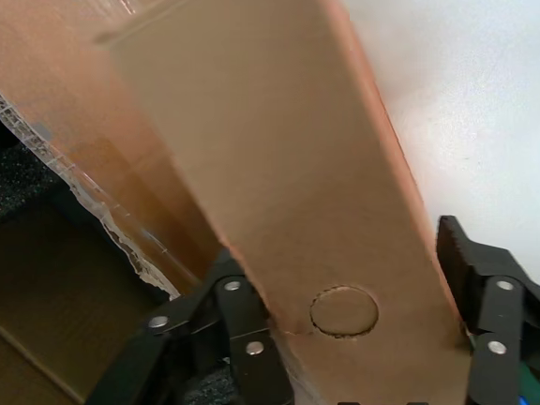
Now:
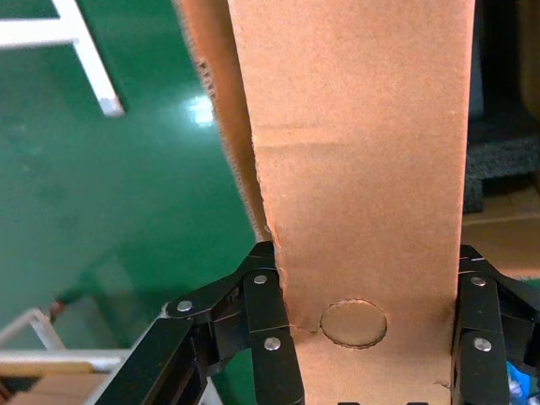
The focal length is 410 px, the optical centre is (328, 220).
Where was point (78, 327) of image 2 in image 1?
out of view
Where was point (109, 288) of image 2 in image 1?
out of view
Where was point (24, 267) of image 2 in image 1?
out of view
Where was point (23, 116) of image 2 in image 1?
out of view
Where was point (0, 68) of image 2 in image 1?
out of view
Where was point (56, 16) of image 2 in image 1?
out of view
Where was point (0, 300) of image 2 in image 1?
out of view
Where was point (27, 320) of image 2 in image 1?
out of view
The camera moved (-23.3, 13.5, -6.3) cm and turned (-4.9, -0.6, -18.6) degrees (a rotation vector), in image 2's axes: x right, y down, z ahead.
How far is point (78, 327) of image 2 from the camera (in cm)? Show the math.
Match in image 1: out of view, so can't triangulate
Depth ~ 155.3 cm
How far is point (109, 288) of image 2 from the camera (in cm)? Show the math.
Match in image 1: out of view, so can't triangulate
Depth ~ 138.3 cm
